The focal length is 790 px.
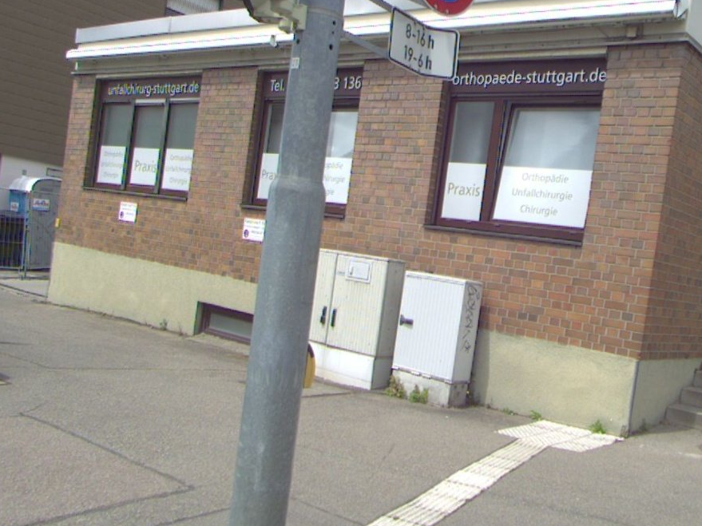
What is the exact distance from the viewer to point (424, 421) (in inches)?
284

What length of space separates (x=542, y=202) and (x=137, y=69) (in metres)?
7.69

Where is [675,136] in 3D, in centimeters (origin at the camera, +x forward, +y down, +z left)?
(689, -112, -295)

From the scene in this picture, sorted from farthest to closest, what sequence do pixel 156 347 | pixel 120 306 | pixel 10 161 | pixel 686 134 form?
pixel 10 161
pixel 120 306
pixel 156 347
pixel 686 134

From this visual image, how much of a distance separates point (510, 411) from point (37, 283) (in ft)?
43.6

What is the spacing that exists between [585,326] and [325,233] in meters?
4.82

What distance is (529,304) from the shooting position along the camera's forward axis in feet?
25.5

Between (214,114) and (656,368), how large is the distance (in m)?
7.19

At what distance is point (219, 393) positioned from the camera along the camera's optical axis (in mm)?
7746

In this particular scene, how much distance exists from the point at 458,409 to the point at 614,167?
2778 millimetres

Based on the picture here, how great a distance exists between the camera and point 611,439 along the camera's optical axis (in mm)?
6933

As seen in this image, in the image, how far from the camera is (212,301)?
37.2ft

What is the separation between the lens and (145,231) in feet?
41.4

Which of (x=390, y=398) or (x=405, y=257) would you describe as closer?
(x=390, y=398)

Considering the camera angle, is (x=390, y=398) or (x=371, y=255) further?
(x=371, y=255)

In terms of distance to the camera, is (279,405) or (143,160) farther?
(143,160)

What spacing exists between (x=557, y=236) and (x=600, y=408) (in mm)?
1717

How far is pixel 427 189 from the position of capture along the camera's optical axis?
28.9 ft

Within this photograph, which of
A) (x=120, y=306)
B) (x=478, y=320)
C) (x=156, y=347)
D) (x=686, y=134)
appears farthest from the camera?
(x=120, y=306)

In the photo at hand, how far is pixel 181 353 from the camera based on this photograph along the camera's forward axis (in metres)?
10.2

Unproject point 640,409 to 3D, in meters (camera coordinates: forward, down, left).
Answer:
(6.99, 1.31, -2.69)

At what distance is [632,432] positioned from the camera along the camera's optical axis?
6894 millimetres

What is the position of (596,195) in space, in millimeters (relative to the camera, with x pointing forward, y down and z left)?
(7339, -619, -2354)
